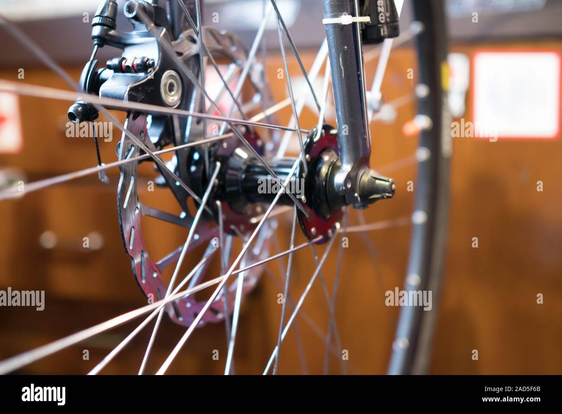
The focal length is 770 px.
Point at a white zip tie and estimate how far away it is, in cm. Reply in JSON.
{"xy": [346, 20], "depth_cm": 39.4}
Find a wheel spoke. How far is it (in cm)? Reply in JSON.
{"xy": [225, 277], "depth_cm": 40.3}
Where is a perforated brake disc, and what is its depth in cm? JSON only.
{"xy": [190, 176], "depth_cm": 43.5}
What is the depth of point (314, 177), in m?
0.422
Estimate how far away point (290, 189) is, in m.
0.428
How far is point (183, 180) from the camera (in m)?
0.433
